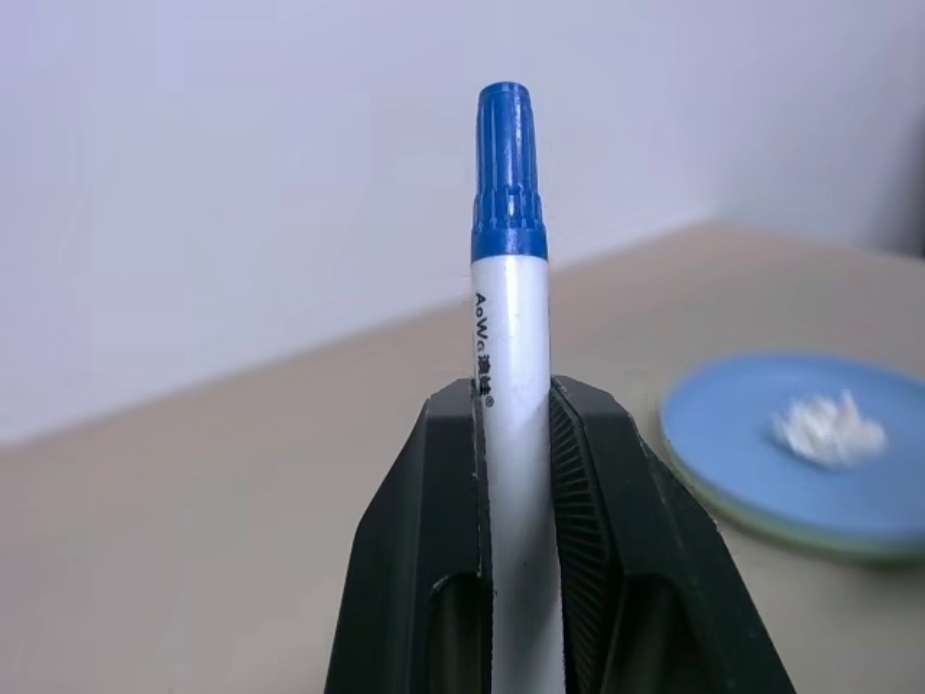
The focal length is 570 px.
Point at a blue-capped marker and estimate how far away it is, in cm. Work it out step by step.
Pixel: (509, 232)
Edge pixels: (478, 390), (550, 387)
Size in pixels = √((550 − 478)² + (390 − 387)²) = 72 px
Physical size ≈ 1.2 cm
Depth = focal length × physical size / size in pixels = 570 × 1.2 / 72 = 9.5 cm
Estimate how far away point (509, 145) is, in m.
0.102
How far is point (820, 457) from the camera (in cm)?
37.6
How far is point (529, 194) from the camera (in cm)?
10.1
